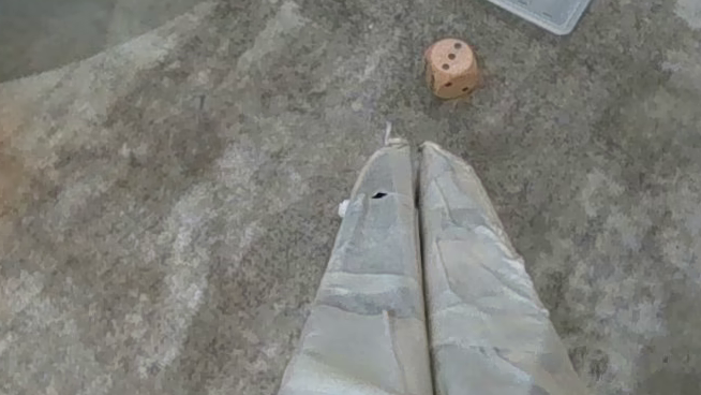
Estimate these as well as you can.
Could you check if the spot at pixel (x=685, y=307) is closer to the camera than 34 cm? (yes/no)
no

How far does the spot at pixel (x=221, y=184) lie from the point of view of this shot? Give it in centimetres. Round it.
It's about 75 cm away.

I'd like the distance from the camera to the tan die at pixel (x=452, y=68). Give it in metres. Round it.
Looks like 0.74 m.

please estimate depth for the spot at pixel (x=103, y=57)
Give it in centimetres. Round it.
About 81 cm from the camera.

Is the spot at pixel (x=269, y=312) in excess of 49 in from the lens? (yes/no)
no

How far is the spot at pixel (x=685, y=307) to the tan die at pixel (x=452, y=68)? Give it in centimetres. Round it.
34 cm

